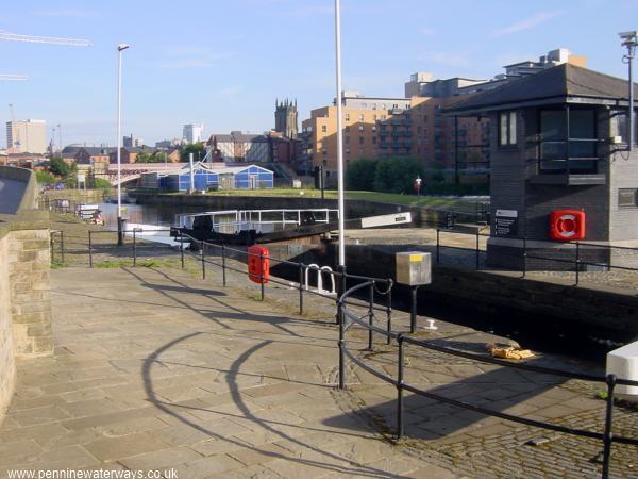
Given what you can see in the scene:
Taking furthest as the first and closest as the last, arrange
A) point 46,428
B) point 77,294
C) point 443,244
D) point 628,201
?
point 443,244, point 628,201, point 77,294, point 46,428

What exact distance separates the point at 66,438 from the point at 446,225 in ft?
107

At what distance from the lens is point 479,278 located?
66.3 ft

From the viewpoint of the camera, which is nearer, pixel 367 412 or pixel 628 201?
pixel 367 412

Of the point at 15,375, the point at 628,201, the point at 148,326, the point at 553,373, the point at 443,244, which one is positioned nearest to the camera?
the point at 553,373

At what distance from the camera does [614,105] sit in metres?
19.2

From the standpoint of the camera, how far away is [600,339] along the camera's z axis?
1659 centimetres

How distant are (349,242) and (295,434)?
71.8 feet

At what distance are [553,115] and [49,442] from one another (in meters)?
16.9

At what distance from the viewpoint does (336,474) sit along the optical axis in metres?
5.50

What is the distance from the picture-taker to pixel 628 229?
786 inches

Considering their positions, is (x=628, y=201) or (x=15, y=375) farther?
(x=628, y=201)

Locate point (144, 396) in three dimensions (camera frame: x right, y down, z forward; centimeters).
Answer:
(-191, 172, 767)

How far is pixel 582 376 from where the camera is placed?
15.7ft

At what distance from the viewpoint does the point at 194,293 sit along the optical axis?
1512 cm

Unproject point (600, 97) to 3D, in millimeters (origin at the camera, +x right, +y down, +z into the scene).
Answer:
(7538, -3805, 18797)

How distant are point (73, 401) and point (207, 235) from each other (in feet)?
81.8

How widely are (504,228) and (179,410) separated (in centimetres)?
1531

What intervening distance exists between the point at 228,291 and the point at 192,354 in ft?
19.6

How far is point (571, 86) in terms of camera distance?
18.6 m

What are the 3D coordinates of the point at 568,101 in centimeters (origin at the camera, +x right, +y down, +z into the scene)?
(654, -361, 1841)

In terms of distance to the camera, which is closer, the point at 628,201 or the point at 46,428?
the point at 46,428

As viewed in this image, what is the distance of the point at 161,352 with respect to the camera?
9703 mm
